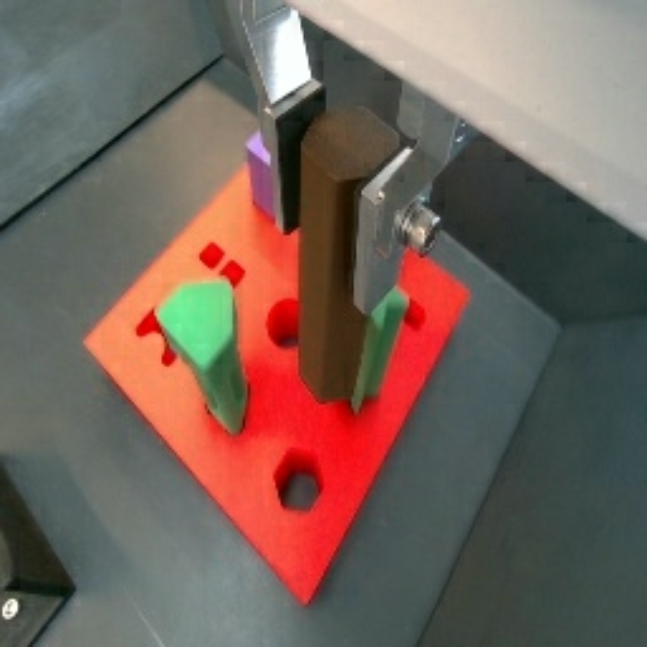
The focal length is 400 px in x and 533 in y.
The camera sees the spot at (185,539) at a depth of 307 millimetres.
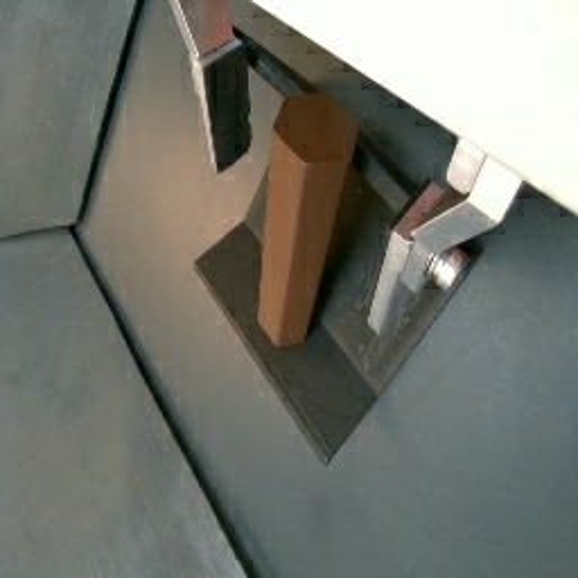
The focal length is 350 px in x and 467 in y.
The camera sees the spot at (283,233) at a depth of 145 millimetres.
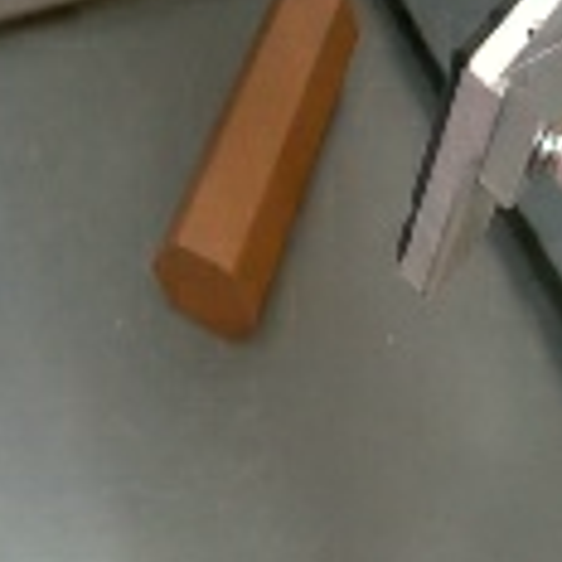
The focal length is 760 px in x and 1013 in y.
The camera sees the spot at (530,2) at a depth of 110 millimetres.
